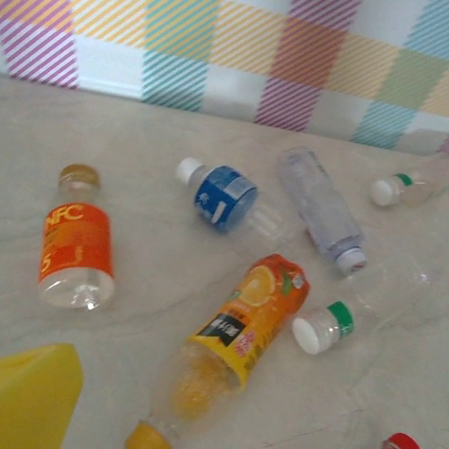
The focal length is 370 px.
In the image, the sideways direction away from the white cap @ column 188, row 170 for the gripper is right.
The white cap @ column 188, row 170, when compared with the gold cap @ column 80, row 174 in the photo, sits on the right.
